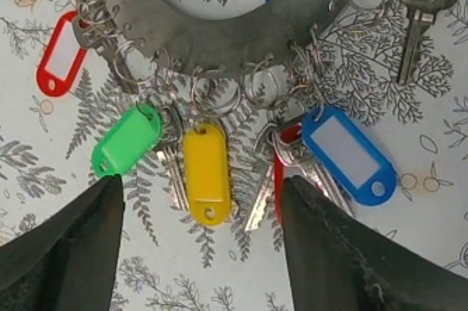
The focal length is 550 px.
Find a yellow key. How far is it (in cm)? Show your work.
Position in the image: (208, 182)
Endpoints: (203, 122), (210, 225)
Size in pixels = sqrt((210 - 203)^2 + (225 - 122)^2) = 103 px
Actual size ≈ 4.9 cm
Depth = focal length * actual size / size in pixels = 550 * 4.9 / 103 = 26.2 cm
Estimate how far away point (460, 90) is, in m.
0.222
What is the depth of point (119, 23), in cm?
27.7
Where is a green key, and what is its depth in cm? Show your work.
Position in the image: (136, 132)
Endpoints: (112, 127), (142, 157)
Size in pixels = sqrt((142 - 112)^2 + (157 - 127)^2) = 42 px
Actual size ≈ 2.2 cm
Depth = focal length * actual size / size in pixels = 550 * 2.2 / 42 = 28.8 cm
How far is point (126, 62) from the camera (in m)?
0.282
